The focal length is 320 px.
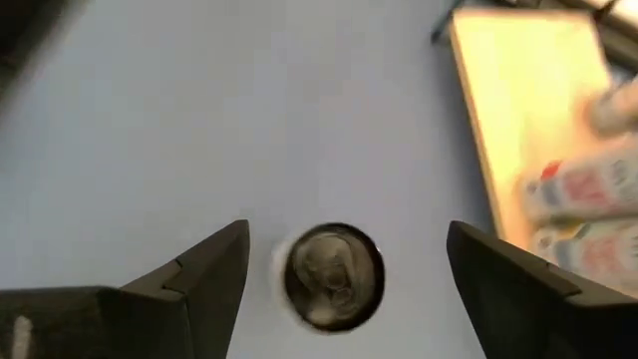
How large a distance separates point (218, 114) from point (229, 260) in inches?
10.32

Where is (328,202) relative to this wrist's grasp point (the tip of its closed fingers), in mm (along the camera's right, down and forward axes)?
(-7, 3, 211)

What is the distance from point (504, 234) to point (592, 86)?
0.740 ft

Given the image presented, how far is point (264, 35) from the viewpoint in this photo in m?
0.349

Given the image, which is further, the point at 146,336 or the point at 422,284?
the point at 422,284

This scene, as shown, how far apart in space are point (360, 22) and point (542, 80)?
219 mm

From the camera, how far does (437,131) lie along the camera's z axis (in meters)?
0.366

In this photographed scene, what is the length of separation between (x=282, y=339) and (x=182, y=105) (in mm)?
238

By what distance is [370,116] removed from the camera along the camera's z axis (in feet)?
1.156

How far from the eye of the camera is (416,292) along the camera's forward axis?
1.042 feet

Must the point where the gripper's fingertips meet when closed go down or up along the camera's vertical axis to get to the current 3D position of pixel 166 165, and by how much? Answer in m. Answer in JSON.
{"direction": "up", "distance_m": 0.034}

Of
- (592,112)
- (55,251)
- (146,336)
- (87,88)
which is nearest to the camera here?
(146,336)

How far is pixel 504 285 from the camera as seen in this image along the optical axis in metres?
0.077

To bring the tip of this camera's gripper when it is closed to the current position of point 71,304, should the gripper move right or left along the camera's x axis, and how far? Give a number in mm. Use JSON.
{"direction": "left", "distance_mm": 40}

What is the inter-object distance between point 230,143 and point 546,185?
29.8cm

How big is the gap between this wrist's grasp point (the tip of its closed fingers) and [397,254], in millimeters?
229

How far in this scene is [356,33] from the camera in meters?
0.374

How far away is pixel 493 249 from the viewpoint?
8.2 cm

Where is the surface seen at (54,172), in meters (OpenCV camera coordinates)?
(-0.234, -0.008, 0.276)

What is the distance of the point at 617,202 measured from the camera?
237 millimetres

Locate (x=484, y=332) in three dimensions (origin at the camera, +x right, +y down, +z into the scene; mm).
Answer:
(43, 40, 85)

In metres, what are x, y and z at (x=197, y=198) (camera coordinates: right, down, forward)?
(-0.116, 0.016, 0.296)

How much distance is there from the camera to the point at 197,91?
31.9 cm

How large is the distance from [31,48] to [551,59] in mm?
544

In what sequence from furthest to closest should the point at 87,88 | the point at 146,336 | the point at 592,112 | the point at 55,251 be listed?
1. the point at 592,112
2. the point at 87,88
3. the point at 55,251
4. the point at 146,336

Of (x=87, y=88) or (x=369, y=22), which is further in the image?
(x=369, y=22)

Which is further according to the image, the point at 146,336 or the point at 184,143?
the point at 184,143
